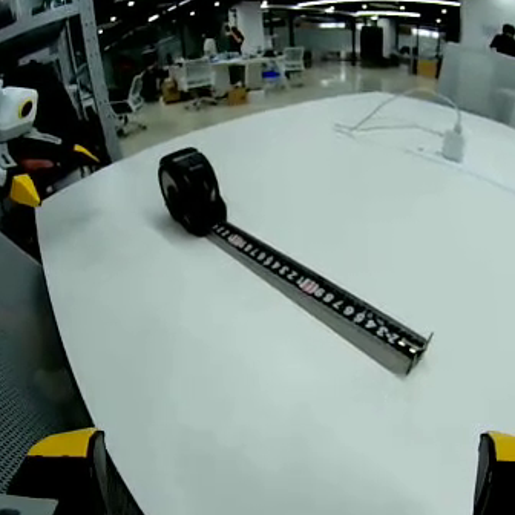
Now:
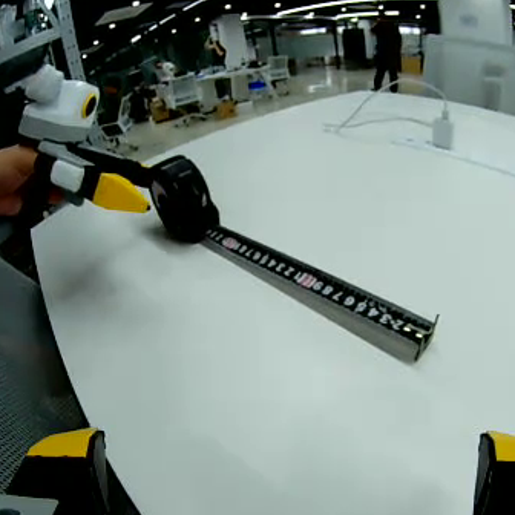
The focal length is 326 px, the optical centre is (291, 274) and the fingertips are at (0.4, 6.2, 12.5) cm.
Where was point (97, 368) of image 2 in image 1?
[98, 356]
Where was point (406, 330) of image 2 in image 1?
[401, 344]
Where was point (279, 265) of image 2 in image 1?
[283, 268]
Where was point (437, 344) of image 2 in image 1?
[429, 361]
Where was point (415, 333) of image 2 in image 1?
[409, 348]
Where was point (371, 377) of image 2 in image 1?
[363, 387]
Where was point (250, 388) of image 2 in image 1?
[247, 388]
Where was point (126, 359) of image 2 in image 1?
[127, 349]
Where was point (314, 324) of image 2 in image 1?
[313, 330]
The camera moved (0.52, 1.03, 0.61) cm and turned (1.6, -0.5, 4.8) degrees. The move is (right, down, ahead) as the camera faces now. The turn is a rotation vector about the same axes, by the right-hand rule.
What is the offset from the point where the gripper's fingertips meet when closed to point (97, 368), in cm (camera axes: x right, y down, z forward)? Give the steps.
Match in image 1: (98, 356)
Lens distortion: large, but it has little effect on this depth
Without the rotation = (98, 356) rotated by (-1.6, 0.5, -4.8) degrees = (108, 381)
Disparity in y = 381 - 368 = 13 px
Pixels from centre = 381 - 274 = 107 px
Depth = (focal length * move down - pixels from centre * move ahead) / disparity = (326 * 1.03 - 107 * 0.61) / 13 = (335.78 - 65.27) / 13 = 270.51 / 13 = 20.8 cm
Right of the camera ~ -14.7 cm
Down from the camera ~ 7.1 cm
From the fingertips = (right, down, depth) - fingertips = (-14.7, 7.1, 20.8) - (0.4, 6.2, 12.5) = (-15.1, 0.9, 8.3) cm
Between the fingers? no
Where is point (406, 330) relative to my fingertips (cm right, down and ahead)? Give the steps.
Match in image 1: (401, 344)
Lens distortion: too large to triangulate
Depth ~ 19.3 cm
Right of the camera ~ 7.2 cm
Down from the camera ~ 3.5 cm
From the fingertips = (right, down, depth) - fingertips = (7.2, 3.5, 19.3) - (0.4, 6.2, 12.5) = (6.8, -2.7, 6.8) cm
Between the fingers? no
